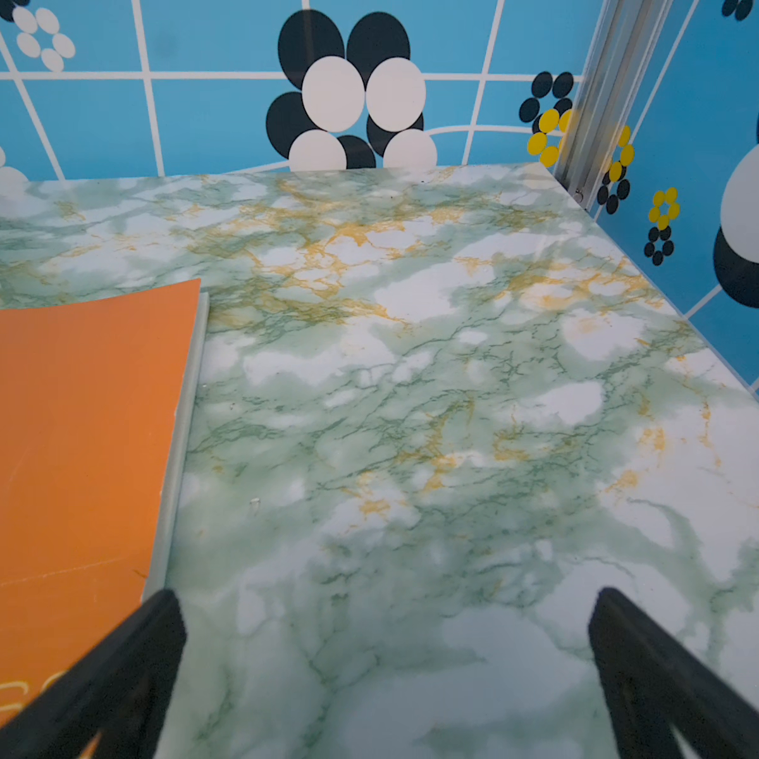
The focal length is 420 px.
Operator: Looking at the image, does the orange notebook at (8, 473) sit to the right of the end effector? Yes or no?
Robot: no
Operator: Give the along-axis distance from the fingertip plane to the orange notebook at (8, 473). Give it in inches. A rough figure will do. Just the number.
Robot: 3
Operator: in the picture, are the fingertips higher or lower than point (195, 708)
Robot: higher
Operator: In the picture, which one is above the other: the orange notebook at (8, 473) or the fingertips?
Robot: the orange notebook at (8, 473)
